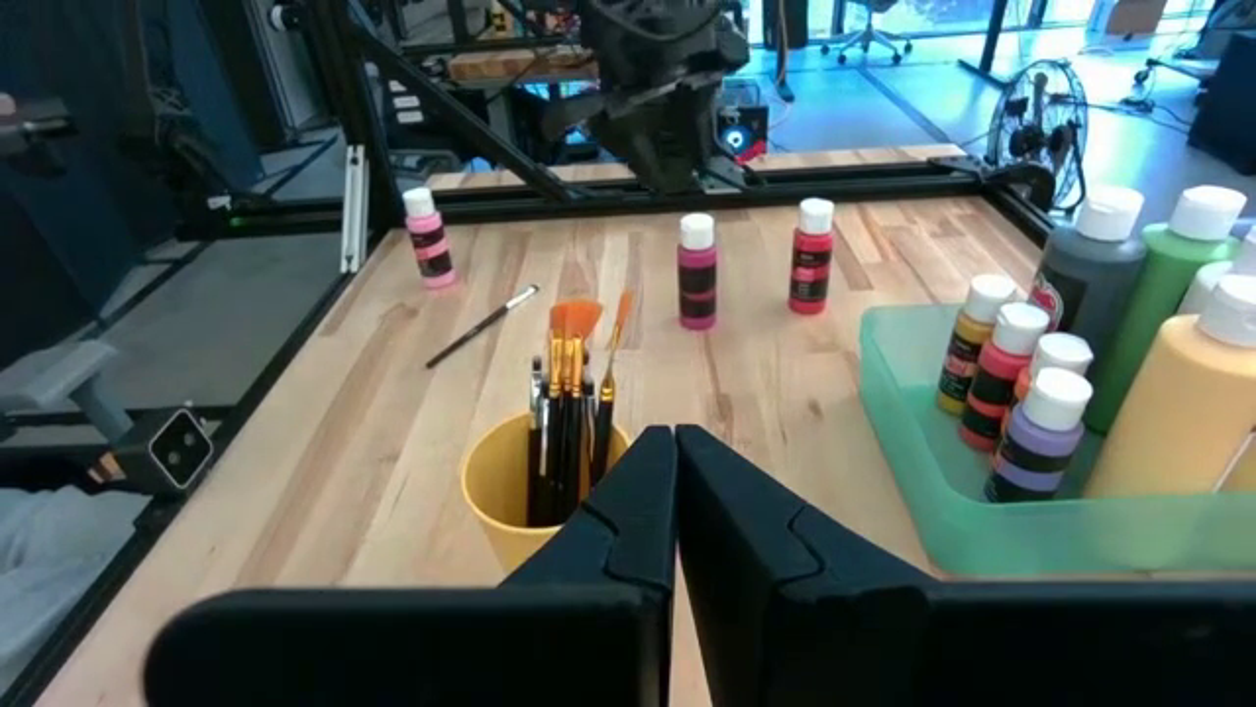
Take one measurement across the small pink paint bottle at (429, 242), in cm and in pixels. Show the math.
True size ≈ 10.1 cm
Opposite edges: (413, 188), (443, 286)
Size in pixels = √((443 - 413)² + (286 - 188)²) = 102 px
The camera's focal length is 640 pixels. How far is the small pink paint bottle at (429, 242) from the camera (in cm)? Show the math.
Depth = focal length · true size / size in pixels = 640 · 10.1 / 102 = 63.4 cm
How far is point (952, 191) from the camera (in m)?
0.75
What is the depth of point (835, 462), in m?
0.42
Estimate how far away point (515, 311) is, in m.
0.61
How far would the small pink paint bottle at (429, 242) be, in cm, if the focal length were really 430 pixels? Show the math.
Depth = focal length · true size / size in pixels = 430 · 10.1 / 102 = 42.6 cm
